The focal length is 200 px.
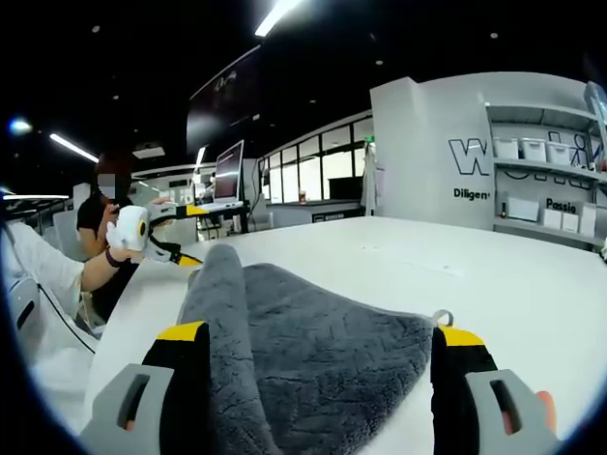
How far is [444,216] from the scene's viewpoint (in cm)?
214.5

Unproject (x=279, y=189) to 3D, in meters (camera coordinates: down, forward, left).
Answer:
(-1.122, 6.002, 0.708)

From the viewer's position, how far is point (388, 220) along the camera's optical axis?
3.398 feet

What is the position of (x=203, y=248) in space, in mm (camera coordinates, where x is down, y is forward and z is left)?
(68, 629, 338)

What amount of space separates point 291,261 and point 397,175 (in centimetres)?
255.2

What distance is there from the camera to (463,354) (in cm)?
5.7

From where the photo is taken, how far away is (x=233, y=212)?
0.745 metres

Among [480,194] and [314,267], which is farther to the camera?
[480,194]

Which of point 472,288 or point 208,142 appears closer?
point 472,288

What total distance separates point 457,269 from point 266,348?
0.389 metres

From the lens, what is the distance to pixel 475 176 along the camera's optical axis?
1.733m

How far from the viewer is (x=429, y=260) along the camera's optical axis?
39.9 cm

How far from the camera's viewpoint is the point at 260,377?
0.415 feet

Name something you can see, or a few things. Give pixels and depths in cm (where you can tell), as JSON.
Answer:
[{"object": "seated person", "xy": [96, 250]}, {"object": "towel", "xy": [314, 351], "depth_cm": 15.8}, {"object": "computer monitor", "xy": [231, 174], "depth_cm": 77.9}]

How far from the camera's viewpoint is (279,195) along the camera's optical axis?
6025 mm

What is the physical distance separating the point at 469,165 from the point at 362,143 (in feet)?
7.342

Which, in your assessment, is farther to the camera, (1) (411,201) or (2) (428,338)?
(1) (411,201)

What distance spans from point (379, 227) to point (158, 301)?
833mm
